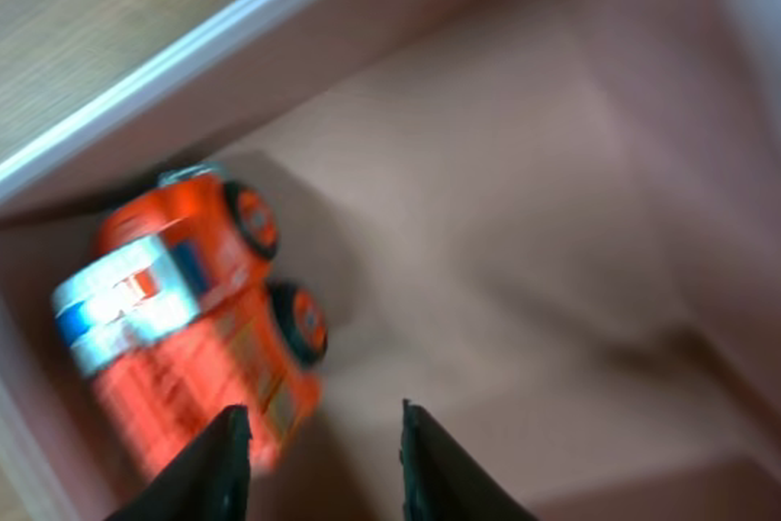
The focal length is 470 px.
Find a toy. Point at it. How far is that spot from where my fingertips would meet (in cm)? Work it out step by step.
Where the fingertips would meet: at (323, 427), depth ≈ 9.5 cm
Toy: at (198, 338), depth ≈ 14.1 cm
Forward = object depth − fingertip depth = 14.1 − 9.5 = 4.6 cm
Right of the fingertips ≈ -3.8 cm
Down from the fingertips ≈ -1.0 cm
Total distance = √(forward² + right² + down²) = √(4.6² + (-3.8)² + (-1.0)²) = 6.0 cm
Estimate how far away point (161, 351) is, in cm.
14.2
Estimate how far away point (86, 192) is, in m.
0.16
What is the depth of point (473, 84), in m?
0.17
